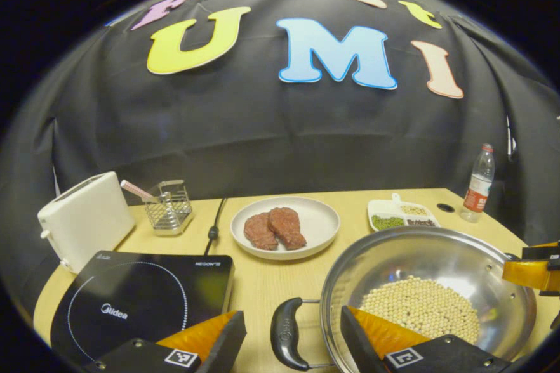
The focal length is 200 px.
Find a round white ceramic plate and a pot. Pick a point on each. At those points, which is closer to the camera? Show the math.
Round white ceramic plate: at (319, 224), depth ≈ 41.5 cm
Pot: at (428, 292), depth ≈ 21.8 cm
Depths: 21.8 < 41.5
Closer: pot
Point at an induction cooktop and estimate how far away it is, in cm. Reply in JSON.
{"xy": [141, 297], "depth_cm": 16.7}
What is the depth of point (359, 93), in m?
0.487
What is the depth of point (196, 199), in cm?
59.4
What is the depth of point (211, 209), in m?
0.518
